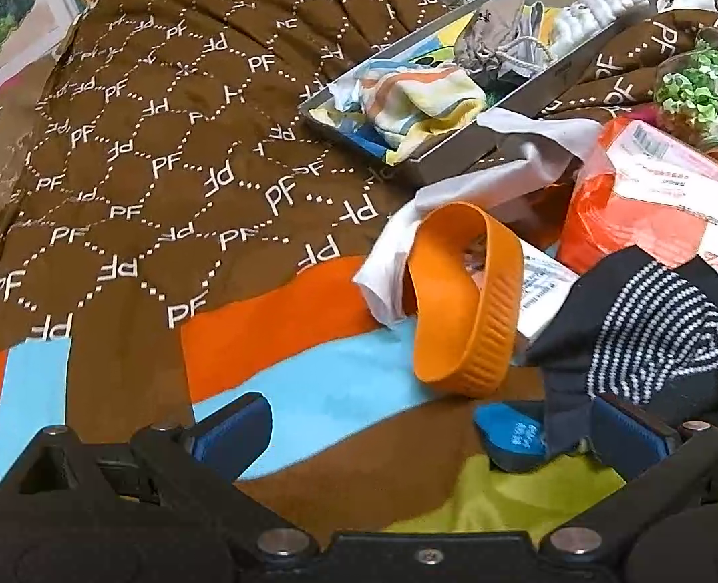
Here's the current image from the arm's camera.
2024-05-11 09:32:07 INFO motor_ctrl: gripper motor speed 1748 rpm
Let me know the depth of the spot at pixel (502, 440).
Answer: 20.2 centimeters or so.
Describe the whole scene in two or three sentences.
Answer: A robot gripper with dark jaws is held over a brown patterned fabric that also has patches of orange, light blue and green. Various items are piled on the right, including an orange band-like object, dark striped fabric, a white strip of cloth and a red and white package. Behind them is a shallow grey box holding folded cloth and other small things.
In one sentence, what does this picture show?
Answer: It shows a gripper reaching over a colourful brown cloth with an assortment of household items and fabrics scattered on it.
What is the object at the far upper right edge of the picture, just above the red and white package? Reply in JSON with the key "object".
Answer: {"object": "a clear container with small green leaves"}
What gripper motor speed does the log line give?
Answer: The log line gives a gripper motor speed of 1748 rpm.
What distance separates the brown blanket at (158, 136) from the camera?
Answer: 49.8 centimeters from the camera.
